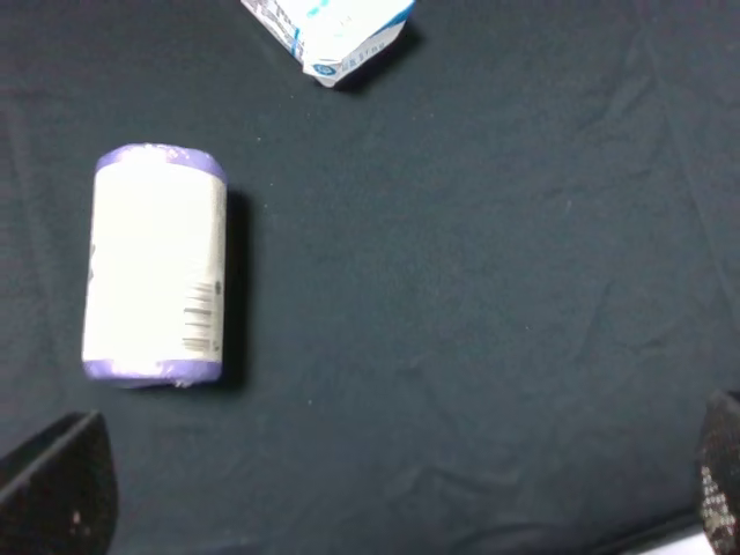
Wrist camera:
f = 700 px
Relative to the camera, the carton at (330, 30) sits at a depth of 39 cm.
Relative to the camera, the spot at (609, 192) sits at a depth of 46 cm.
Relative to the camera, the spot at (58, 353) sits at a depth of 37 cm.
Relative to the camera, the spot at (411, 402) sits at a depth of 41 cm.
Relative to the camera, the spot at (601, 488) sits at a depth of 42 cm.
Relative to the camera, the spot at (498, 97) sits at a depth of 45 cm.
